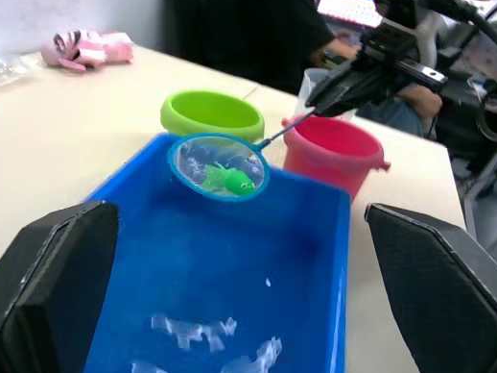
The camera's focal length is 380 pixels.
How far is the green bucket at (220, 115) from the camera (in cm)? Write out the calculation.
Actual span ≈ 12.4 cm
Edges: (161, 110), (263, 119)
Span in the image = √((263 − 161)² + (119 − 110)²) = 102 px
Distance = focal length × actual span ÷ span in the image = 380 × 12.4 ÷ 102 = 46.2 cm
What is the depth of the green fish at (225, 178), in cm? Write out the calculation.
Actual span ≈ 3.5 cm
Edges: (207, 176), (251, 182)
Span in the image = √((251 − 207)² + (182 − 176)²) = 44 px
Distance = focal length × actual span ÷ span in the image = 380 × 3.5 ÷ 44 = 30.2 cm
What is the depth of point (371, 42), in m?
0.33
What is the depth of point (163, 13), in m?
1.05
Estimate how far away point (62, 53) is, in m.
0.70
